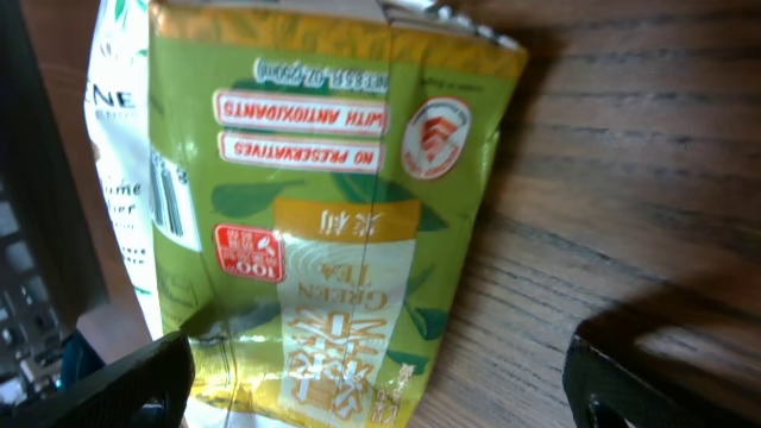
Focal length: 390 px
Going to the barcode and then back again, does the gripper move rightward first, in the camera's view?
No.

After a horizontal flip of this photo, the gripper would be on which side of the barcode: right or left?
Left.

